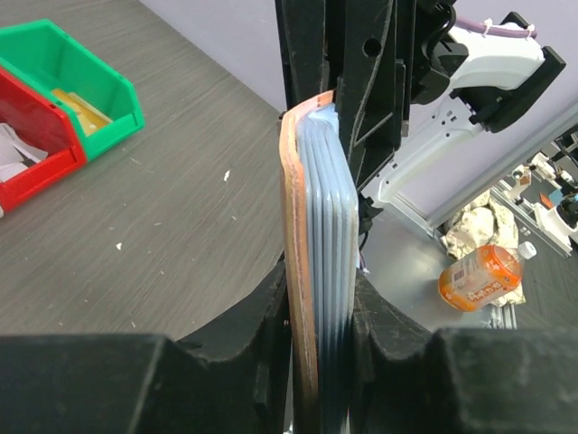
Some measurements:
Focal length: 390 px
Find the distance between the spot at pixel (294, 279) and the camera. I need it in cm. About 9.3 cm.
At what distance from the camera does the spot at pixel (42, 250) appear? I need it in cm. About 46.7 cm.
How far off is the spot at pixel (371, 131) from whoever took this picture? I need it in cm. About 18.9 cm.
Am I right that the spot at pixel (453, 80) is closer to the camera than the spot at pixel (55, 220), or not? Yes.
